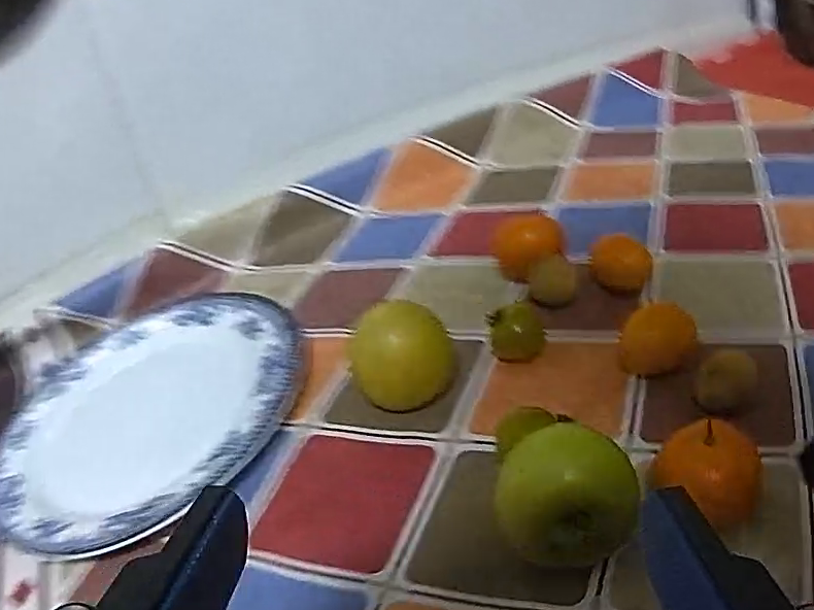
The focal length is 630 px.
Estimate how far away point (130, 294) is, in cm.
43.9
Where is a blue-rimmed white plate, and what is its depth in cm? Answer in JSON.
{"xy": [171, 402], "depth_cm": 34.8}
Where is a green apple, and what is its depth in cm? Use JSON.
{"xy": [566, 490], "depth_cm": 19.1}
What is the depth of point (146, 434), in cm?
32.9
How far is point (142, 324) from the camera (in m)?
0.417
